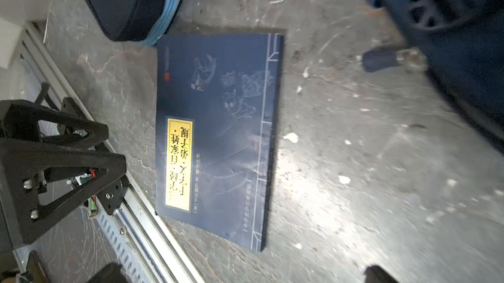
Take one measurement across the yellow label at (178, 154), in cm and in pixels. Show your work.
Physical size: about 8.9 cm
Edge pixels: (177, 207), (180, 120)
Size in pixels = sqrt((180 - 177)^2 + (207 - 120)^2) = 87 px
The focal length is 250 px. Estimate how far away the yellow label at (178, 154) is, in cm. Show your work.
Depth = focal length * physical size / size in pixels = 250 * 8.9 / 87 = 25.6 cm
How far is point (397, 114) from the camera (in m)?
0.175
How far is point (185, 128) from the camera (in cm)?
25.5
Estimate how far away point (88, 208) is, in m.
0.405
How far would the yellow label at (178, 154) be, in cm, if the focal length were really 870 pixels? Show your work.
Depth = focal length * physical size / size in pixels = 870 * 8.9 / 87 = 89.0 cm
